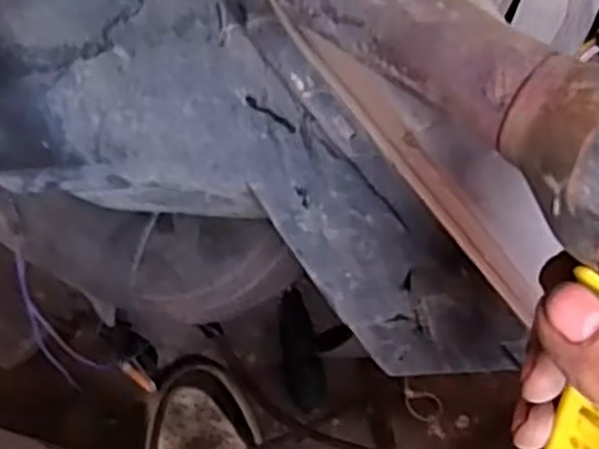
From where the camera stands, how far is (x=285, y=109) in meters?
0.305

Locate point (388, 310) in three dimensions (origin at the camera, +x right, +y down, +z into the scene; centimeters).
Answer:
(3.9, 3.7, 34.5)

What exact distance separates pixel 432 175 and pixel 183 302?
211mm

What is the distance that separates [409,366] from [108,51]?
0.181 metres

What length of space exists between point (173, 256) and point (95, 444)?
0.374 metres

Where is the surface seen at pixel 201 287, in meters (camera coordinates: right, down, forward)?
(-0.052, 0.035, 0.468)

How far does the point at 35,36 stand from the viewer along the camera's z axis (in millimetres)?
333

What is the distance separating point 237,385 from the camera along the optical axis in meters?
0.740

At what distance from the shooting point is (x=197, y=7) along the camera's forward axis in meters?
0.309

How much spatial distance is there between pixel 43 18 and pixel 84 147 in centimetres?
5.0

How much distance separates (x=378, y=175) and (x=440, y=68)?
0.085m

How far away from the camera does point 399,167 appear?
11.63 inches

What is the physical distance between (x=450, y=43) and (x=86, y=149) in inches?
7.01

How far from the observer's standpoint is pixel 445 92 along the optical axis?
217 mm

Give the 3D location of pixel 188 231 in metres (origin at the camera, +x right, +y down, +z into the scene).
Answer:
(-0.059, 0.004, 0.467)

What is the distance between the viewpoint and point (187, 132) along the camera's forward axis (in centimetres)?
32.2

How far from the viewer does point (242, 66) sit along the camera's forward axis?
0.302 meters

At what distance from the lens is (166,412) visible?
71.4 cm
